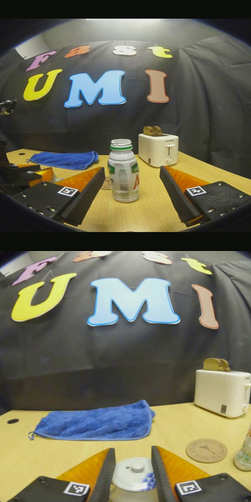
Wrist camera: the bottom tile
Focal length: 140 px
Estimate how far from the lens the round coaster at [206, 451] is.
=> 203 millimetres
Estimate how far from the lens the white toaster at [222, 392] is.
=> 367 millimetres
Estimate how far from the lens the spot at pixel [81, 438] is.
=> 301 millimetres
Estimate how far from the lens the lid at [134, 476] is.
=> 99 millimetres
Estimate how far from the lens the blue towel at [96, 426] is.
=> 336 millimetres
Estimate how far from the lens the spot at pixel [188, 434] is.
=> 297 millimetres
